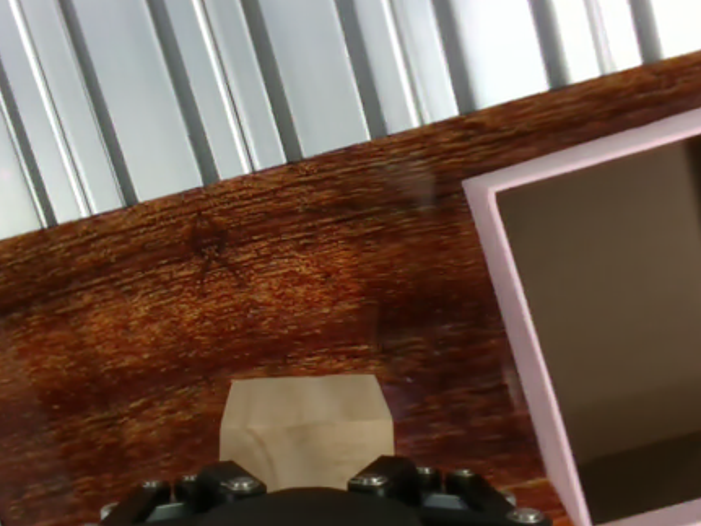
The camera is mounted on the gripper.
Question: Let me know the depth of the point at (x=687, y=18).
a: 32.6 cm
b: 52.6 cm
Answer: a

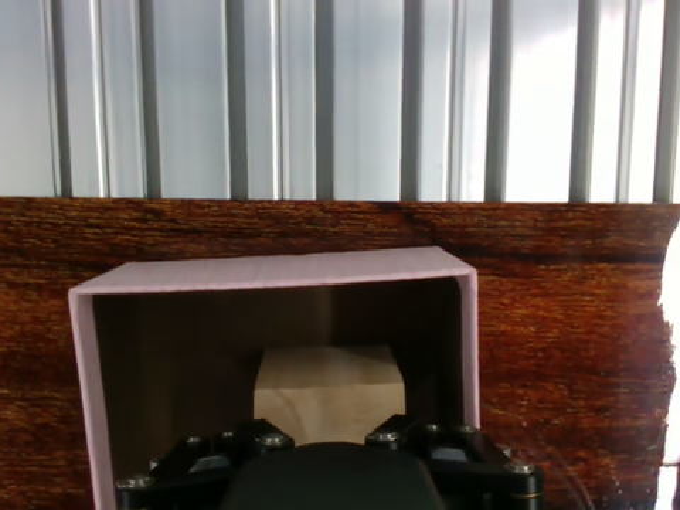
Question: Let me know the depth of the point at (x=645, y=329).
a: 31.6 cm
b: 105.0 cm
c: 57.6 cm
d: 191.3 cm
Answer: a

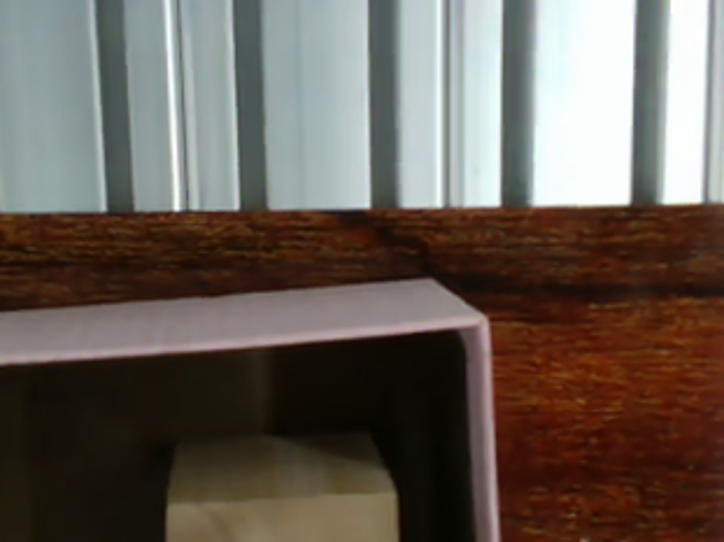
Question: Let me know the depth of the point at (x=683, y=457).
a: 16.1 cm
b: 34.2 cm
Answer: b

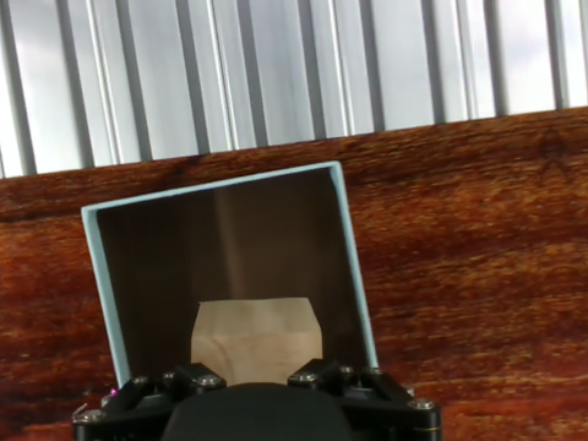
Question: Let me know the depth of the point at (x=75, y=169).
a: 67.5 cm
b: 37.5 cm
c: 121.4 cm
Answer: b

